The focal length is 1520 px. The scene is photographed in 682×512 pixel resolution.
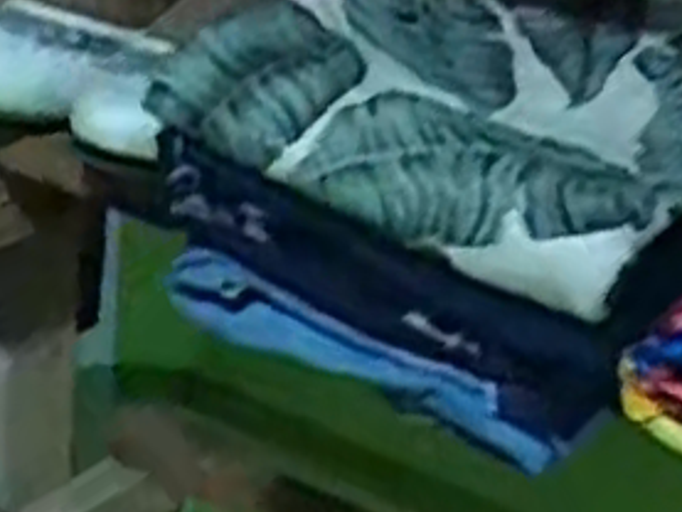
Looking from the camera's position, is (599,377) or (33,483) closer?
(599,377)

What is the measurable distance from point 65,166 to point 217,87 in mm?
169

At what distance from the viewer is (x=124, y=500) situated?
990 mm

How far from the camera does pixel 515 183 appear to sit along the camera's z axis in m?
0.557

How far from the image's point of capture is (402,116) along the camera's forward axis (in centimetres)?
57.0

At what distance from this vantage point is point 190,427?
1.085m

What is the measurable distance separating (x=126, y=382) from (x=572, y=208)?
0.586 metres

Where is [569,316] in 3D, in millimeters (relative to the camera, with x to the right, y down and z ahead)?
(84, 22, 553)

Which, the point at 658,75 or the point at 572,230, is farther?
the point at 658,75

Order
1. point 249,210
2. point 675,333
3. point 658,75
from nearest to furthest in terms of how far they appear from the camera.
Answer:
point 675,333
point 249,210
point 658,75

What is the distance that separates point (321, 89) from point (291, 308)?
0.091 m

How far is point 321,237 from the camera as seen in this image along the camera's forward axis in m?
0.580

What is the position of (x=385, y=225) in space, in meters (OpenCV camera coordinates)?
(0.016, -0.011, 0.555)

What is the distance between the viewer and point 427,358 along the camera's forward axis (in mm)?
587

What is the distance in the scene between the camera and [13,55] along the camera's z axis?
0.683 metres

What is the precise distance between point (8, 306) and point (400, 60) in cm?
33.5

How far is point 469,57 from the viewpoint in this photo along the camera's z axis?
0.654 m

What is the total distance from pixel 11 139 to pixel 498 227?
0.891 ft

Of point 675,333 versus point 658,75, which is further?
point 658,75

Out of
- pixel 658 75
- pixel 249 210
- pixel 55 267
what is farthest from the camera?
pixel 55 267

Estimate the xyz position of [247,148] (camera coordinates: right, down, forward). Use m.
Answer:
(-0.035, -0.040, 0.572)

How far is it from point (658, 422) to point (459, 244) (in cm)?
9.6

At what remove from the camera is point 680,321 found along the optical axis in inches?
21.28
